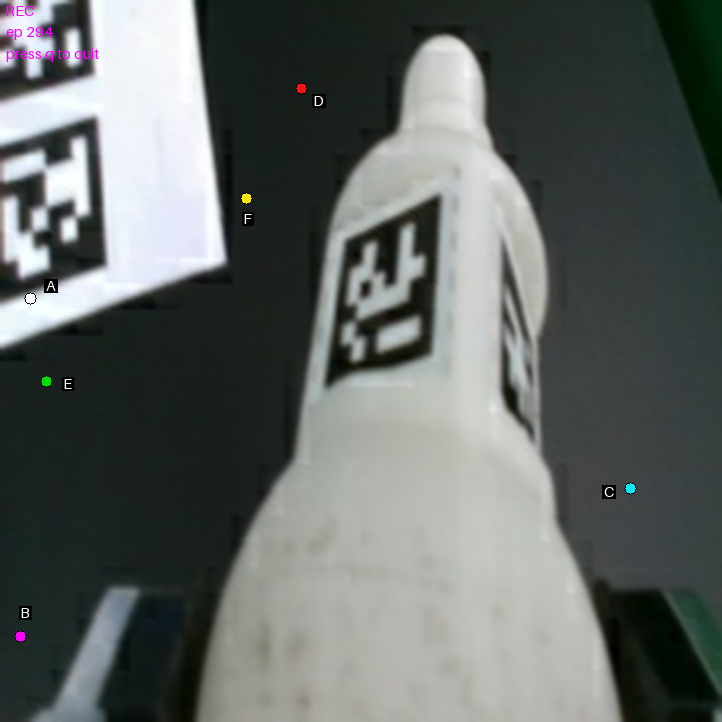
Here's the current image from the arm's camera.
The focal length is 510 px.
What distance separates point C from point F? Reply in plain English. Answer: 18.3 cm or so.
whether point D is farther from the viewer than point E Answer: yep
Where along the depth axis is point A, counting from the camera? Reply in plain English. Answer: 21.4 cm from the camera.
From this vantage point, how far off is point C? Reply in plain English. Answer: It's roughly 21.8 cm from the lens.
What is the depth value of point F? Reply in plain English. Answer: Approximately 23.5 cm.
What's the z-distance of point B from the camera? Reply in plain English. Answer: The camera is 18.5 cm from point B.
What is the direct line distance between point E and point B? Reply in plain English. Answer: Straight line: 5.6 cm.
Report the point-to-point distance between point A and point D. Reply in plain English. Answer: Looks like 13.0 cm.
